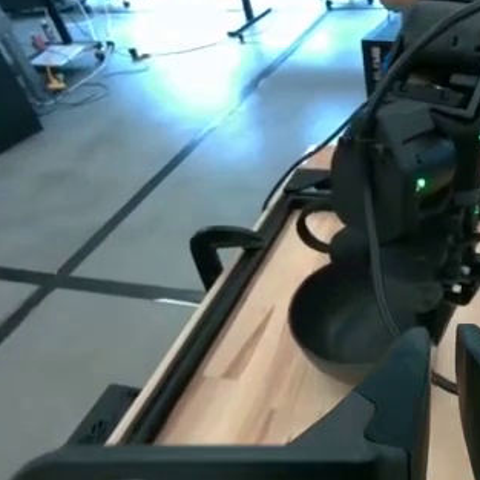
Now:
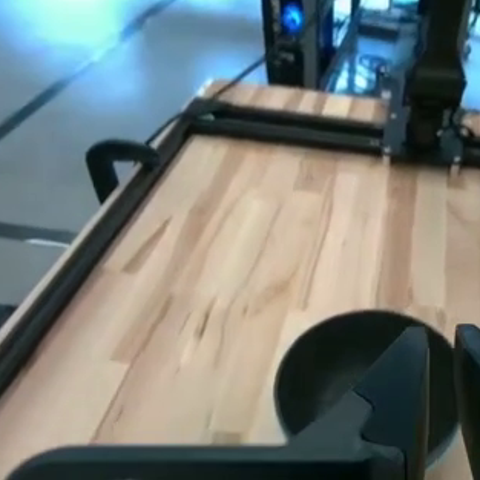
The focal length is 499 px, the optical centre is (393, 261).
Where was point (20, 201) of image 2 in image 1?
[151, 263]
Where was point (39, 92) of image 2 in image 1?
[167, 161]
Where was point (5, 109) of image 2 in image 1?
[142, 178]
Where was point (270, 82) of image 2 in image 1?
hidden
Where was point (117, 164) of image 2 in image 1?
[220, 250]
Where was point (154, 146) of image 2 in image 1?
[256, 228]
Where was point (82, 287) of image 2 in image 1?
[180, 400]
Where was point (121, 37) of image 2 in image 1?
[239, 101]
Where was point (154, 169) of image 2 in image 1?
[256, 254]
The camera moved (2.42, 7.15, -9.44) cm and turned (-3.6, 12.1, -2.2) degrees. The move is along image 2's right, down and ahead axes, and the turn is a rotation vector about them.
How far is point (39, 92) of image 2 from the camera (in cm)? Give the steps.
Same point in image 1: (167, 161)
Lens distortion: too large to triangulate
Depth by eye ≈ 250.9 cm
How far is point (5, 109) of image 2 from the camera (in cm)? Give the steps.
Same point in image 1: (142, 178)
Lens distortion: too large to triangulate
Depth by eye ≈ 237.4 cm
